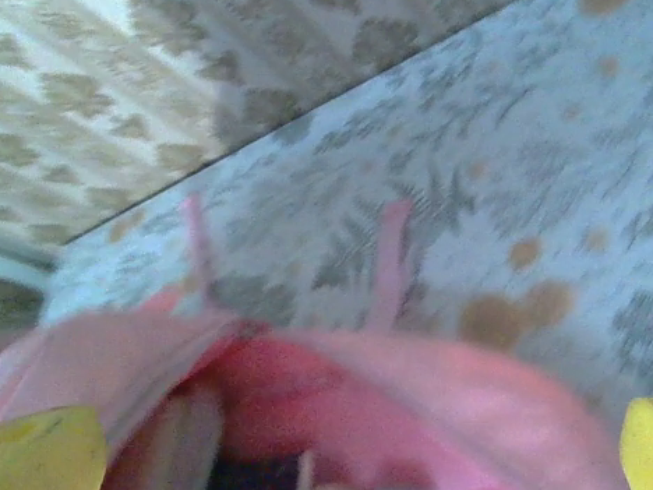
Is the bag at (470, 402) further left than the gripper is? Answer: No.
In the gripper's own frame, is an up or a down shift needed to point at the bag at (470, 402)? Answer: Down.
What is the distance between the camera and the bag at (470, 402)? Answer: Approximately 26.7 centimetres.
